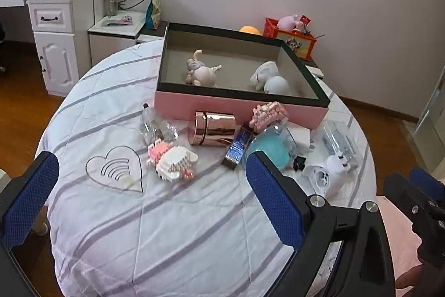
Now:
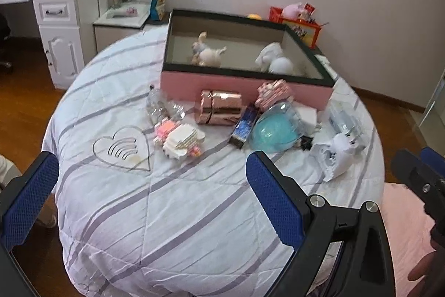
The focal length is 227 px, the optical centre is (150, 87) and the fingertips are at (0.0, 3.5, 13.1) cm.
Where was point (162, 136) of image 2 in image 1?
[155, 157]
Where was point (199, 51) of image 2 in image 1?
[194, 69]
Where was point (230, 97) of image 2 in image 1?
[224, 118]
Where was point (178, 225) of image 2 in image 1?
[170, 247]
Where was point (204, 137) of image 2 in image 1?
[197, 159]
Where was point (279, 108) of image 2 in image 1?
[273, 130]
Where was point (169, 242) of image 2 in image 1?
[160, 263]
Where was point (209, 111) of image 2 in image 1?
[202, 132]
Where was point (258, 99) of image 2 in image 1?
[252, 120]
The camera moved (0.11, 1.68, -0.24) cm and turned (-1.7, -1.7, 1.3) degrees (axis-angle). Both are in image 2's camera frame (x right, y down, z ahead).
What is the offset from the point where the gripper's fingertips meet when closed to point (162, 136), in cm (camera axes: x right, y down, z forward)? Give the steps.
In image 1: (155, 157)
Lens distortion: too large to triangulate
Estimated depth: about 25.4 cm
Right of the camera = (x - centre x) * depth / focal length = (162 - 150) * 25.4 / 227 = 1.3 cm
Down from the camera = (y - centre y) * depth / focal length = (136 - 87) * 25.4 / 227 = 5.5 cm
Offset = (right, down, depth) - fingertips = (1.3, 5.5, 25.4) - (0.0, 3.5, 13.1) = (1.3, 2.0, 12.3) cm
Between the fingers? no
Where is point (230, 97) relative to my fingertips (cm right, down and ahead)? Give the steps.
In image 1: (224, 118)
Lens distortion: too large to triangulate
Estimated depth: about 26.8 cm
Right of the camera: about 9.9 cm
Down from the camera: about 1.2 cm
Offset = (right, down, depth) - fingertips = (9.9, 1.2, 26.8) - (0.0, 3.5, 13.1) = (9.9, -2.3, 13.7) cm
Between the fingers? no
